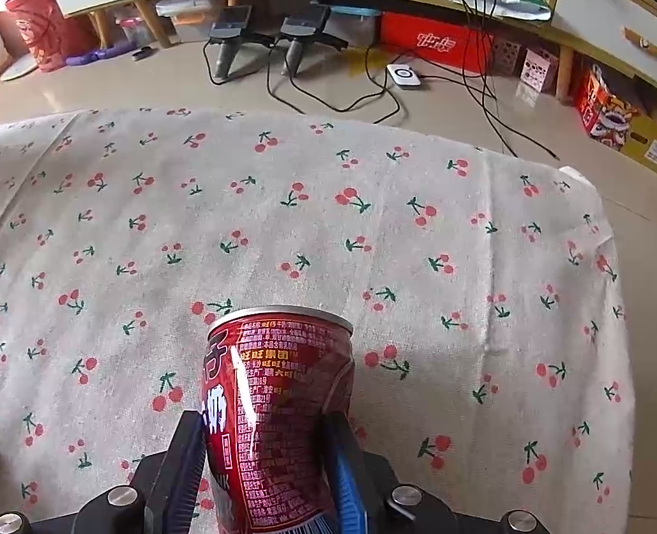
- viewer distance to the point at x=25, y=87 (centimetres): 99.1
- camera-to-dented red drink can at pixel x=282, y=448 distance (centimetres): 8.7
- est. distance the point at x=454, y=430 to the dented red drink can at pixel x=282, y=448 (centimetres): 8.3
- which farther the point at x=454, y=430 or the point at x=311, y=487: point at x=454, y=430
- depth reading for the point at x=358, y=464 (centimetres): 8.0
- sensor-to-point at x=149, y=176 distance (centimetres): 21.2
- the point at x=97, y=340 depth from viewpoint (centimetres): 15.8
